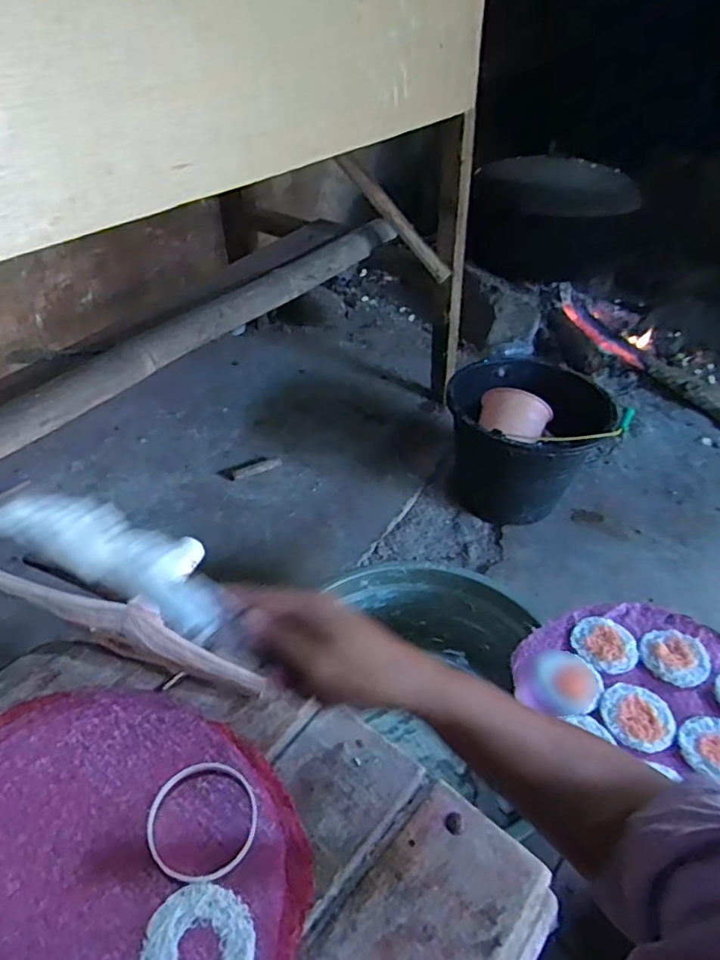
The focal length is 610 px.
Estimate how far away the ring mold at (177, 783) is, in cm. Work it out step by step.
Opposite edges: (203, 762), (203, 882)
True size: about 10.2 cm
Size in the image = 882 - 762 = 120 px
Distance = focal length * true size / size in the image = 610 * 10.2 / 120 = 51.9 cm
